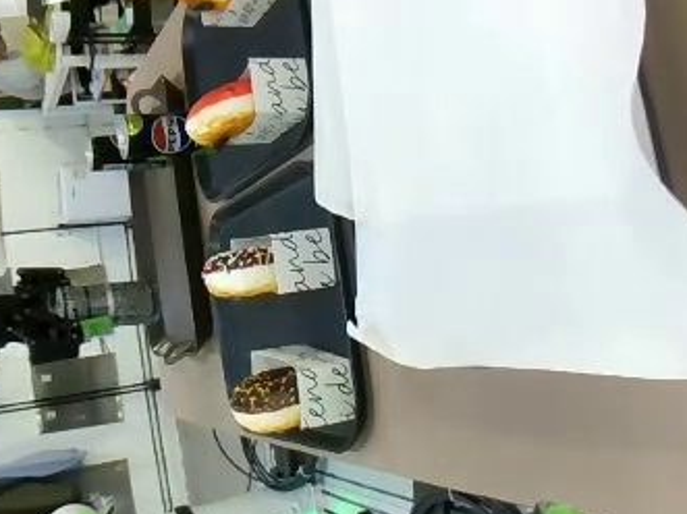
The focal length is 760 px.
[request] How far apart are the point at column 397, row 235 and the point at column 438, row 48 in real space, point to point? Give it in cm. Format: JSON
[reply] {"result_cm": 11.9}
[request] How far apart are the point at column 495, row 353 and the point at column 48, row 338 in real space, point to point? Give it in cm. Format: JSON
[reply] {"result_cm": 55.6}
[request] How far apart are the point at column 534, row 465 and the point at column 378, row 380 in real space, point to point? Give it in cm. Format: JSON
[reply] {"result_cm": 17.8}
